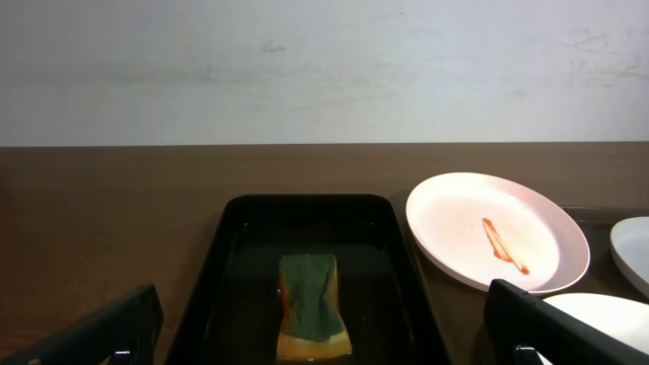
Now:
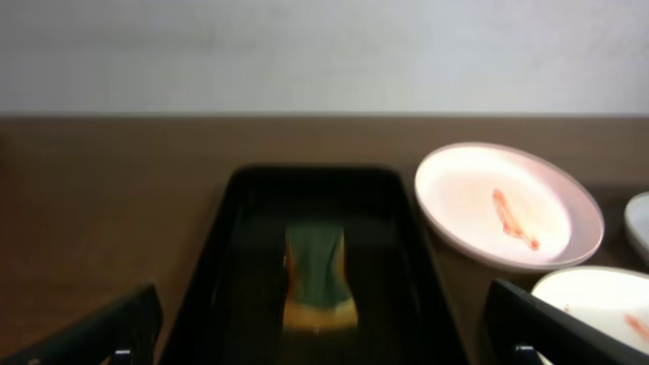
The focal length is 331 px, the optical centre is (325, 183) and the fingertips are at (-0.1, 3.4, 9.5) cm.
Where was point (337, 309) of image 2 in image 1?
[330, 341]
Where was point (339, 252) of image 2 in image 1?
[332, 282]
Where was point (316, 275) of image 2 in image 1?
[310, 306]
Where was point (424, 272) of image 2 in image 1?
[416, 299]
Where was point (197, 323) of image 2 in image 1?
[190, 358]
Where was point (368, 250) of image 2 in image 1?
[362, 278]
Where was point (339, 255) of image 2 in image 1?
[332, 285]
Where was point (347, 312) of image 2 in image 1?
[341, 344]
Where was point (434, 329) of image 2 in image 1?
[428, 358]
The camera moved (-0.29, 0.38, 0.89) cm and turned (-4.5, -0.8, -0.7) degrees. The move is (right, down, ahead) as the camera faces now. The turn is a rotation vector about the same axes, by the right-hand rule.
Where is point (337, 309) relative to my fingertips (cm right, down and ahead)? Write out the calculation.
Same point in image 1: (330, 341)
Lens distortion: small
Corrected for the turn = (330, 341) rotated by (4.5, 0.8, 0.7) degrees = (333, 310)
Disparity in x = 333 - 337 = -4 px, too small to triangulate
Depth ~ 24.7 cm
Right of the camera = (x - centre x) * depth / focal length = (337 - 325) * 24.7 / 331 = 0.9 cm
Down from the camera = (y - centre y) * depth / focal length = (309 - 183) * 24.7 / 331 = 9.4 cm
From the fingertips = (right, down, depth) - fingertips = (0.9, 9.4, 24.7) - (-0.1, 3.4, 9.5) = (1.0, 6.0, 15.2) cm
Between the fingers? no
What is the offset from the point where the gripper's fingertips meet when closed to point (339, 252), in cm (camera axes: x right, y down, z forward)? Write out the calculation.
Same point in image 1: (332, 282)
Lens distortion: small
Corrected for the turn = (332, 282) rotated by (4.5, 0.8, 0.7) degrees = (335, 254)
Disparity in x = 335 - 339 = -4 px, too small to triangulate
Depth ~ 28.9 cm
Right of the camera = (x - centre x) * depth / focal length = (339 - 325) * 28.9 / 331 = 1.2 cm
Down from the camera = (y - centre y) * depth / focal length = (252 - 183) * 28.9 / 331 = 6.0 cm
From the fingertips = (right, down, depth) - fingertips = (1.2, 6.0, 28.9) - (-0.1, 3.4, 9.5) = (1.3, 2.6, 19.4) cm
Between the fingers? no
